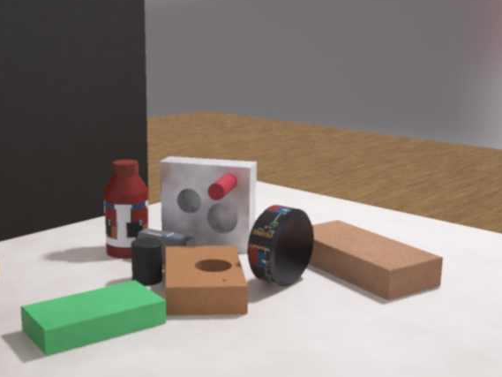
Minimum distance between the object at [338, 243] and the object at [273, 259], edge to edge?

About 0.8 inches

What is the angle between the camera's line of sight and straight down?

About 76 deg

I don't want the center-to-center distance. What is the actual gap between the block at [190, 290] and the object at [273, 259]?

About 0.3 inches

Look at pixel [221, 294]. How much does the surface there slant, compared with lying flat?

About 90 deg

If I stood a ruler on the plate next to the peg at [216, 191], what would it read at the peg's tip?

About 2.1 inches

